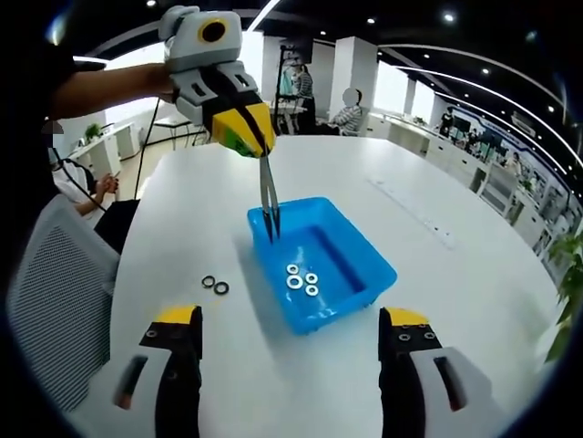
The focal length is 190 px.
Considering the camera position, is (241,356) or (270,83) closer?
(241,356)

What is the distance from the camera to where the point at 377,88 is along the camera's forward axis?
11.646ft

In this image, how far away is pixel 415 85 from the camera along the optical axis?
11.804ft

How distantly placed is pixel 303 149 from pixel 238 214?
42.9 centimetres

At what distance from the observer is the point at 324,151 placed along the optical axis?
0.65 m

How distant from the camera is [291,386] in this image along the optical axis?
0.13 meters

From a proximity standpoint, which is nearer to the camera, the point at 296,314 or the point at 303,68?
the point at 296,314

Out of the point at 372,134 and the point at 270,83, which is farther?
the point at 270,83

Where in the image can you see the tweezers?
[271, 205]

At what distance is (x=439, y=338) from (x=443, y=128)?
5067mm

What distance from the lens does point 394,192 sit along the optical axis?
44.7cm

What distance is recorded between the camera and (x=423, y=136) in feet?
7.41

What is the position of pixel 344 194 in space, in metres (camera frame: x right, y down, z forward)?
(0.114, -0.062, 0.408)

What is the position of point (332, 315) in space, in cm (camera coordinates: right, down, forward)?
(3.4, 7.7, 14.6)

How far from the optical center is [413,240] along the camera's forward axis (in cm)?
30.4

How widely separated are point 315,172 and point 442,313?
42.9 cm

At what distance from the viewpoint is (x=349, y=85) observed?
311.7 centimetres

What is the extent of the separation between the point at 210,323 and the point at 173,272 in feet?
0.31
